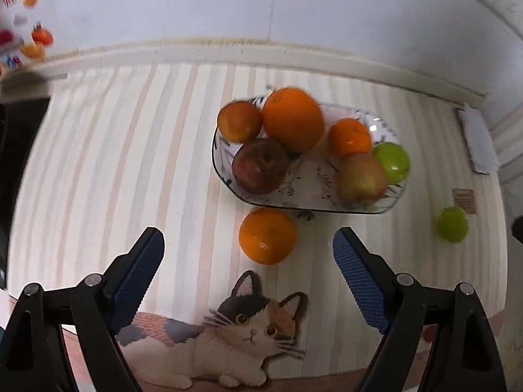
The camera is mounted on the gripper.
Distance of the patterned fruit bowl at (378, 127) from the lens? Answer in centimetres. -> I'd say 32.9 cm.
10 cm wide hole, the loose orange at (267, 236) pass or not
Yes or no? -> Yes.
dist the loose green apple at (452, 224) to the cat-print mat at (237, 333)? Answer in centimetres. -> The distance is about 33.5 cm.
